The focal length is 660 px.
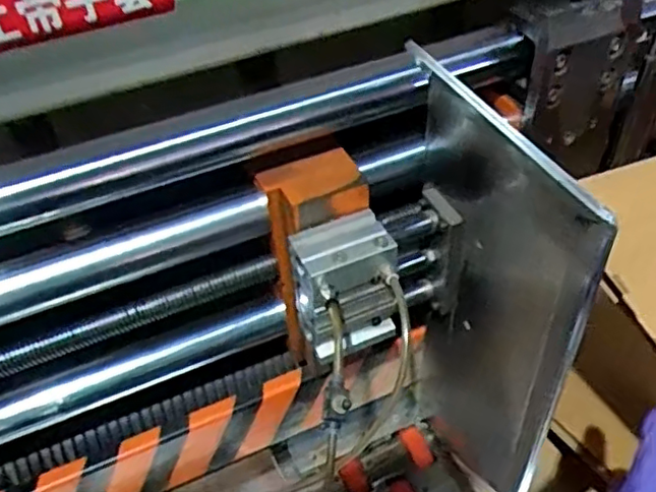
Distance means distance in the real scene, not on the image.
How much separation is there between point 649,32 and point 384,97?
298 millimetres

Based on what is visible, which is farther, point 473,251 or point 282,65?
point 282,65

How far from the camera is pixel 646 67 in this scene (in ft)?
2.419

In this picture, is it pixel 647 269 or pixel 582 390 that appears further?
pixel 582 390

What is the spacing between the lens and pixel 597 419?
0.631m

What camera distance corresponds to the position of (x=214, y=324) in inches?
30.33

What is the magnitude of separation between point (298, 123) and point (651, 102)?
420 mm

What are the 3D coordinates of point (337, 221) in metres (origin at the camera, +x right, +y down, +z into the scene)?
(0.009, -0.025, 0.668)

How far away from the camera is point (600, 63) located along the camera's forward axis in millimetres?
680

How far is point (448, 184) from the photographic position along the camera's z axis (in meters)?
0.687

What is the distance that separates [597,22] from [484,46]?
10.9 cm

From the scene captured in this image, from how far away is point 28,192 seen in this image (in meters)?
0.554

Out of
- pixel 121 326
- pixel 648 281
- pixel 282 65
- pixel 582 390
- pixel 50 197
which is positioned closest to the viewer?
pixel 648 281

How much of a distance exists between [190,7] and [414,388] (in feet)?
2.139

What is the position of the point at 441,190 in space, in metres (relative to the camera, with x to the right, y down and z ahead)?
(0.120, -0.058, 0.694)

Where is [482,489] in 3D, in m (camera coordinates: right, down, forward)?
(0.208, 0.328, 0.887)

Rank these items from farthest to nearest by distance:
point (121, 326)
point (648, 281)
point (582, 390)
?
point (121, 326) → point (582, 390) → point (648, 281)

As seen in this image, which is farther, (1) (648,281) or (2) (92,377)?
(2) (92,377)

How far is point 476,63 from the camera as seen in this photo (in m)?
0.677

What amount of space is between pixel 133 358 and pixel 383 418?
1.353 ft

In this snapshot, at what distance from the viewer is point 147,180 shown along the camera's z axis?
599 millimetres

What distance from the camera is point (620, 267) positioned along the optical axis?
481 millimetres

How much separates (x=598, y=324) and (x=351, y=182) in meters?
0.276
